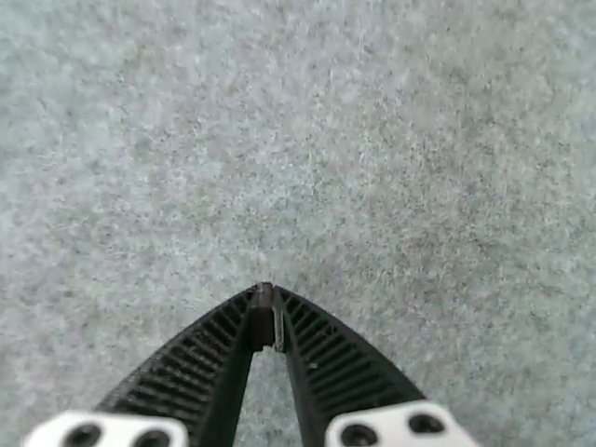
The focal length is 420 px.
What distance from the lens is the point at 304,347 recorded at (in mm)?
100

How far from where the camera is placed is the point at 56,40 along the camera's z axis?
0.479 feet

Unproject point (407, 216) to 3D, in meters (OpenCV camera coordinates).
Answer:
(0.043, -0.001, 0.154)

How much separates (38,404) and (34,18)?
12.8cm

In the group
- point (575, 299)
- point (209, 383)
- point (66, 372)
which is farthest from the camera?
point (575, 299)

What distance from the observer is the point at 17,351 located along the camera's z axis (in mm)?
135

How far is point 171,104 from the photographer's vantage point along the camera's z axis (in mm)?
148

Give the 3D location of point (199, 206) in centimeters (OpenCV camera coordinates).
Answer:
(-3.1, -0.4, 14.6)

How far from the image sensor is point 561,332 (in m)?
0.16

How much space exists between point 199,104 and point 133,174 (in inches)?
1.31

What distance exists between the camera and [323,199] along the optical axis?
15.1 cm

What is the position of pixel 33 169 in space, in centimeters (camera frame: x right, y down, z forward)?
(-8.4, -1.7, 14.1)

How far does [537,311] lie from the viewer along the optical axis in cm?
15.7

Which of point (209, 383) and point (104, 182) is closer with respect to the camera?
point (209, 383)

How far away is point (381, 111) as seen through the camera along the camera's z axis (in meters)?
0.16

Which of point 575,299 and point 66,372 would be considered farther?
point 575,299

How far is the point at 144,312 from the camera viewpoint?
14.0 centimetres

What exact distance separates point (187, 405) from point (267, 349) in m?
0.06

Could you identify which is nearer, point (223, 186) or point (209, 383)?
point (209, 383)

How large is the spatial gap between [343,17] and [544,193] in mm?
101

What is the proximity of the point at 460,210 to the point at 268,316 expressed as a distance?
0.278ft

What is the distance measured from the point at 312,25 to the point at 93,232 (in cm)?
10.7

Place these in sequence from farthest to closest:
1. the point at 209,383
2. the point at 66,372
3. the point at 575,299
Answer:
the point at 575,299 → the point at 66,372 → the point at 209,383
